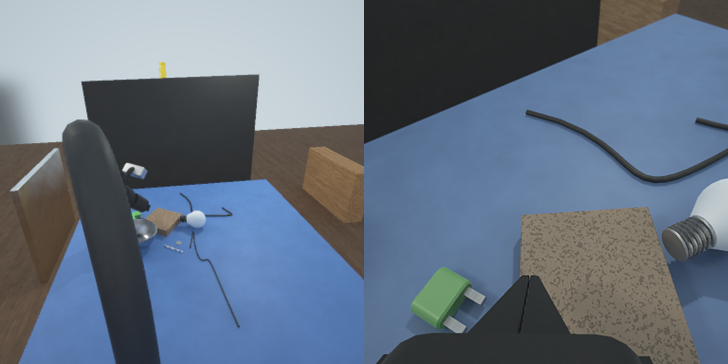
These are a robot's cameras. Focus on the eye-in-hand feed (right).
the bulb L/R of the fingertips: Right.
the bulb along-axis offset from the fingertips: 3.7 centimeters.
